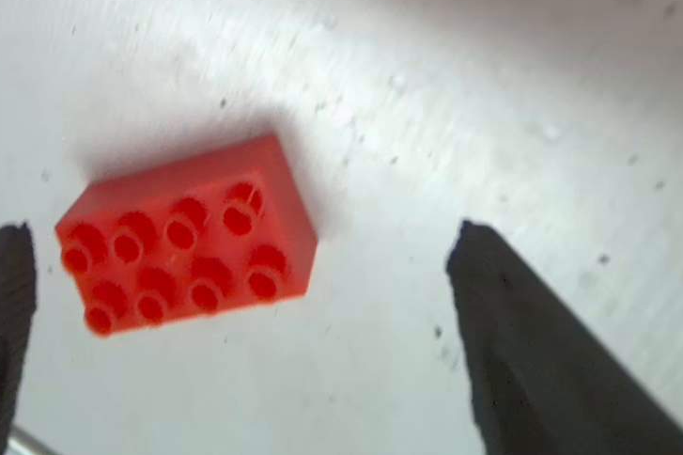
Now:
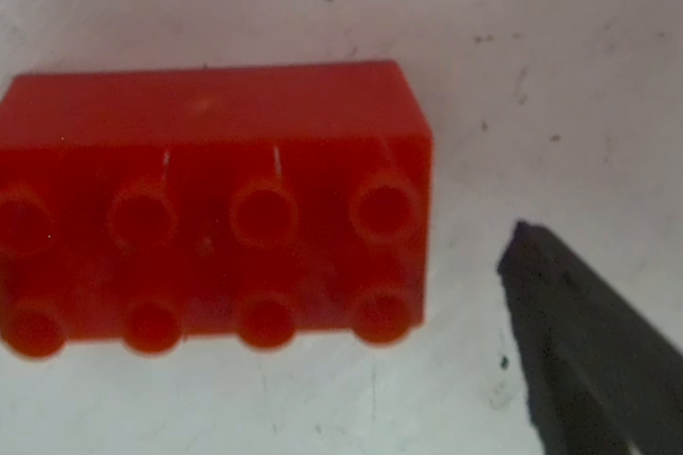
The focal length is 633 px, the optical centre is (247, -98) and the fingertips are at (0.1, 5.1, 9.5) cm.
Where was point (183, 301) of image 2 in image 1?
[161, 292]
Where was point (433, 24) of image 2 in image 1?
[288, 104]
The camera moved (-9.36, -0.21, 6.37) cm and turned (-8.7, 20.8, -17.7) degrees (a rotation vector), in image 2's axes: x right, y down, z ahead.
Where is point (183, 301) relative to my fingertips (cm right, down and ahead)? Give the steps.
Same point in image 1: (161, 292)
Lens distortion: small
Corrected for the turn = (161, 292) rotated by (8.7, -20.8, 17.7) degrees = (-192, 136)
Shift in x = -192 − 183 = -375 px
Pixels from centre = -192 − 247 = -439 px
Depth = (focal length × move right − pixels from centre × move ahead) / shift = (633 × (-9.36) − (-439) × 6.37) / (-375) = (-5924.88 − (-2796.43)) / (-375) = -3128.45 / (-375) = 8.3 cm
Right of the camera ≈ -0.8 cm
Down from the camera ≈ 4.9 cm
From the fingertips = (right, down, depth) − fingertips = (-0.8, 4.9, 8.3) − (0.1, 5.1, 9.5) = (-0.9, -0.2, -1.2) cm
Between the fingers? yes
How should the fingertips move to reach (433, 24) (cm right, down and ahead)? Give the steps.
Same point in image 1: (288, 104)
Lens distortion: small
Corrected for the turn = (288, 104) rotated by (8.7, -20.8, 17.7) degrees = (7, -22)
Shift in x = 7 − 433 = -426 px
Pixels from centre = 7 − 247 = -240 px
Depth = (focal length × move right − pixels from centre × move ahead) / shift = (633 × (-9.36) − (-240) × 6.37) / (-426) = (-5924.88 − (-1528.8)) / (-426) = -4396.08 / (-426) = 10.3 cm
Right of the camera = (x − centre x) × depth / focal length = (433 − 247) × 10.3 / 633 = 3.0 cm
Down from the camera = (y − centre y) × depth / focal length = (24 − (-98)) × 10.3 / 633 = 2.0 cm
From the fingertips = (right, down, depth) − fingertips = (3.0, 2.0, 10.3) − (0.1, 5.1, 9.5) = (2.9, -3.1, 0.8) cm
Between the fingers? no
